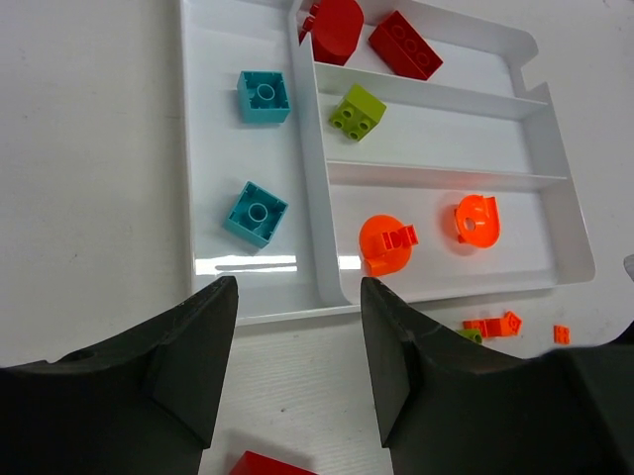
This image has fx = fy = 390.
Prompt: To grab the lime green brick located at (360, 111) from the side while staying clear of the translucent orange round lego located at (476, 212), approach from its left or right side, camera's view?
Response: Left.

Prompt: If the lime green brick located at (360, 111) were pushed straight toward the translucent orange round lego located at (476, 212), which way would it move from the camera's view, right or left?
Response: Right.

